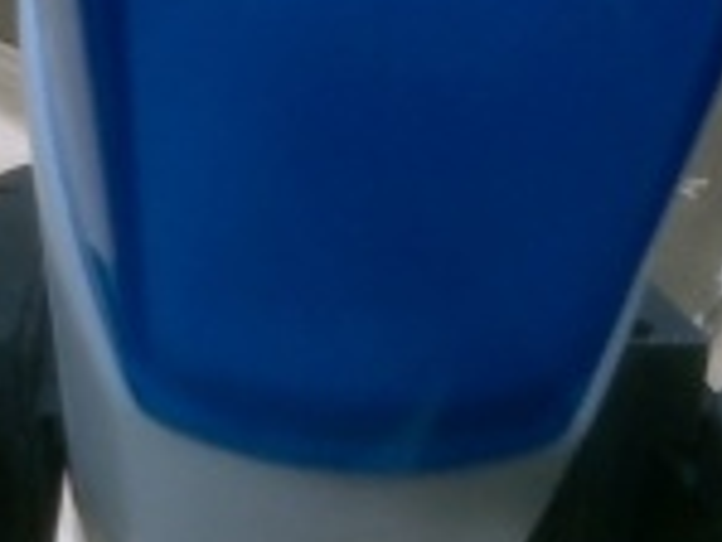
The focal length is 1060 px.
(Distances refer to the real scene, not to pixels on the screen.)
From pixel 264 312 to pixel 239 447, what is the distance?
10 millimetres

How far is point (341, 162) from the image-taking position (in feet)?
0.16

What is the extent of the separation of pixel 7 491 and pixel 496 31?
48 millimetres

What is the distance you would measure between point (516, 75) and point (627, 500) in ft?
0.15

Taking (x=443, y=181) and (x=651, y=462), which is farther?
(x=651, y=462)

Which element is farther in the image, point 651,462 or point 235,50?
point 651,462

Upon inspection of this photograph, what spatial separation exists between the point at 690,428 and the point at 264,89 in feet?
0.16

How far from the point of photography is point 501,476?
67 millimetres

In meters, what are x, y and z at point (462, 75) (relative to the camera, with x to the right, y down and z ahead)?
(0.004, -0.009, 0.047)

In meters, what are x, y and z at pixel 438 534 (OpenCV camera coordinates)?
(0.004, 0.016, 0.069)

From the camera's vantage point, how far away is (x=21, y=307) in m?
0.07

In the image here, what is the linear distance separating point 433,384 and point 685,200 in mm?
174

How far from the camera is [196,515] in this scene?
65 mm

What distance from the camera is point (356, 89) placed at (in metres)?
0.05

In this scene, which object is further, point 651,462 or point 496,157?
point 651,462

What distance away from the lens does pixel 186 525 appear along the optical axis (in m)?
0.07

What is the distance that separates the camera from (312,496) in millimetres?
64

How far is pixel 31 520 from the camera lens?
7.5 cm

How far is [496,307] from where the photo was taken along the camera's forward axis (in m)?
0.06

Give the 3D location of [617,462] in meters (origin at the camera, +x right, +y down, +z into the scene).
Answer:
(0.018, 0.014, 0.083)

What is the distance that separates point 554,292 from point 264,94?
20mm
